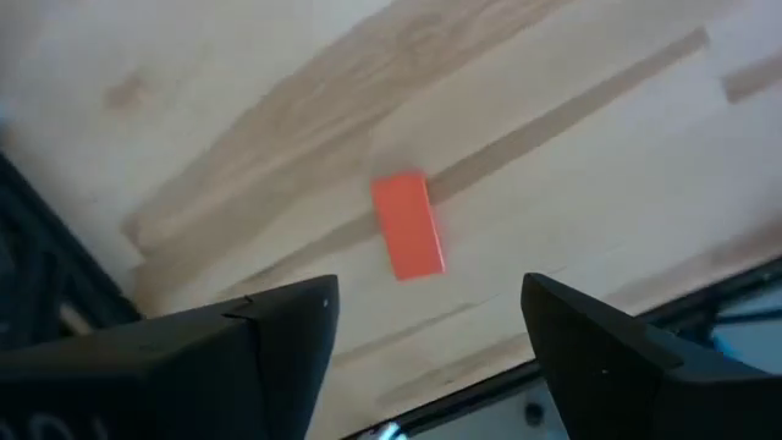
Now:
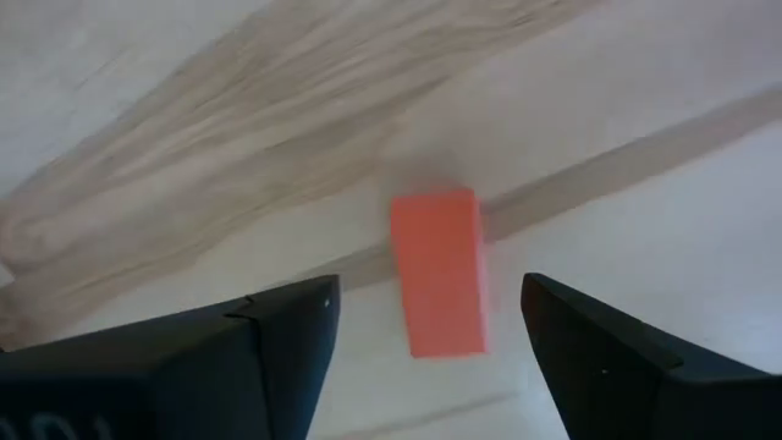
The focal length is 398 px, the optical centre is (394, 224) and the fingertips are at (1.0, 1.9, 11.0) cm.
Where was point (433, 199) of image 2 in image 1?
[396, 179]
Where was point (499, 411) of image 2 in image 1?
[464, 317]
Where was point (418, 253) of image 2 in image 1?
[391, 213]
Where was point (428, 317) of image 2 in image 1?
[402, 252]
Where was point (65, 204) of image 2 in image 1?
[174, 208]
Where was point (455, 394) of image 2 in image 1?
[430, 306]
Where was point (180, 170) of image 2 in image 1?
[242, 179]
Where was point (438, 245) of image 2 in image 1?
[402, 207]
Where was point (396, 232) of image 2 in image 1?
[376, 205]
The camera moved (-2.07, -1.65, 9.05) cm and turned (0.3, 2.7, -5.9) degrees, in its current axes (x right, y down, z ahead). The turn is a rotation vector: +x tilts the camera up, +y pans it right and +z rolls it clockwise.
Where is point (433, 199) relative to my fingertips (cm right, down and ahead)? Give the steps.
Match in image 1: (396, 179)
Lens distortion: small
Without the rotation = (396, 179) rotated by (-0.3, -2.7, 5.9) degrees = (382, 181)
Disparity in x = 382 - 433 = -51 px
Pixels from centre = 382 - 394 = -12 px
Depth = (focal length × move right - pixels from centre × move ahead) / disparity = (398 × (-2.07) - (-12) × 9.05) / (-51) = (-823.86 - (-108.6)) / (-51) = -715.26 / (-51) = 14.0 cm
Right of the camera = (x - centre x) × depth / focal length = (433 - 394) × 14.0 / 398 = 1.4 cm
Down from the camera = (y - centre y) × depth / focal length = (199 - 224) × 14.0 / 398 = -0.9 cm
Offset = (right, down, depth) - fingertips = (1.4, -0.9, 14.0) - (1.0, 1.9, 11.0) = (0.4, -2.8, 3.0) cm
Would closing now pinch that exact spot? no
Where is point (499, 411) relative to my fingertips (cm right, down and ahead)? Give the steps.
Match in image 1: (464, 317)
Lens distortion: small
Without the rotation = (464, 317) rotated by (-0.3, -2.7, 5.9) degrees = (435, 324)
Disparity in y = 324 - 411 = -87 px
Pixels from centre = 324 - 224 = 100 px
Depth = (focal length × move down - pixels from centre × move ahead) / disparity = (398 × (-1.65) - 100 × 9.05) / (-87) = (-656.7 - 905) / (-87) = -1561.7 / (-87) = 18.0 cm
Right of the camera = (x - centre x) × depth / focal length = (499 - 394) × 18.0 / 398 = 4.7 cm
Down from the camera = (y - centre y) × depth / focal length = (411 - 224) × 18.0 / 398 = 8.5 cm
Offset = (right, down, depth) - fingertips = (4.7, 8.5, 18.0) - (1.0, 1.9, 11.0) = (3.7, 6.6, 7.0) cm
Would closing now pinch that exact spot? no
